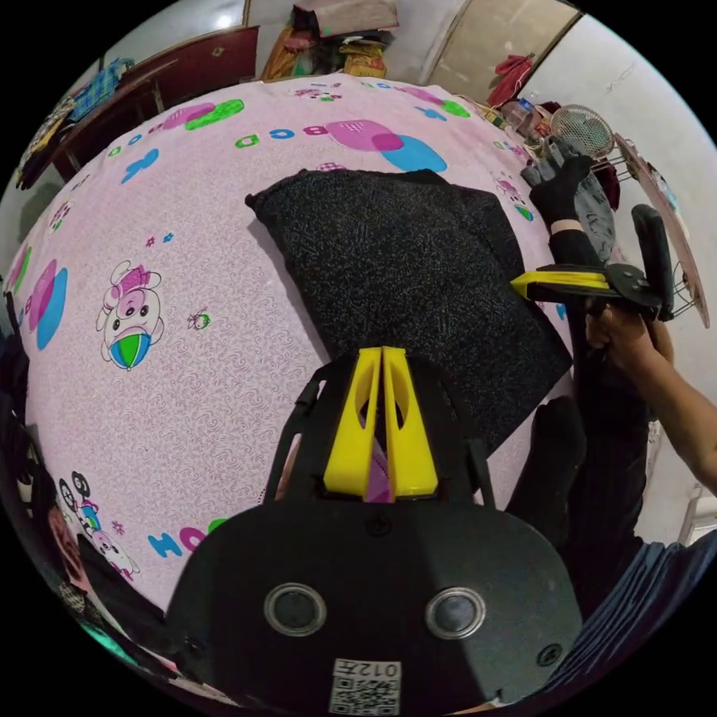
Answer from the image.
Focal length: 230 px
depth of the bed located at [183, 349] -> 19 centimeters
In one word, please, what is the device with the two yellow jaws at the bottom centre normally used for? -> Grasping
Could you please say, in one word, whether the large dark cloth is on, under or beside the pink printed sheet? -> On
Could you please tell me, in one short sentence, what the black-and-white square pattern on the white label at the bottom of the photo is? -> It is a QR code.
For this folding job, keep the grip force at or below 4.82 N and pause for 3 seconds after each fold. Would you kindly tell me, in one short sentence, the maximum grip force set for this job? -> The maximum grip force is 4.82 N.
